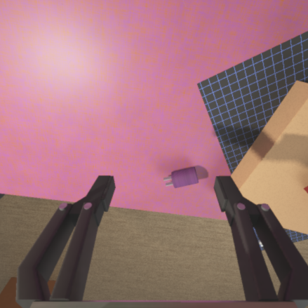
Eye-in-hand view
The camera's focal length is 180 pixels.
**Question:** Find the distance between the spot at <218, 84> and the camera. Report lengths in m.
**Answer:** 0.227 meters

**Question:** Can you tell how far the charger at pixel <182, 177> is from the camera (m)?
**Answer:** 0.287 meters

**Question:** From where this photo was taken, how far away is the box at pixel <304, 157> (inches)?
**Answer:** 9.3 inches

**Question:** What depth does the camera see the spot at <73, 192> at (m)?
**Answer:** 0.351 meters

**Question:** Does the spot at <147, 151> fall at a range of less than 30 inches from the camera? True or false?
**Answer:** true

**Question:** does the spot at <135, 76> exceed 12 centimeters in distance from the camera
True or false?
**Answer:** true

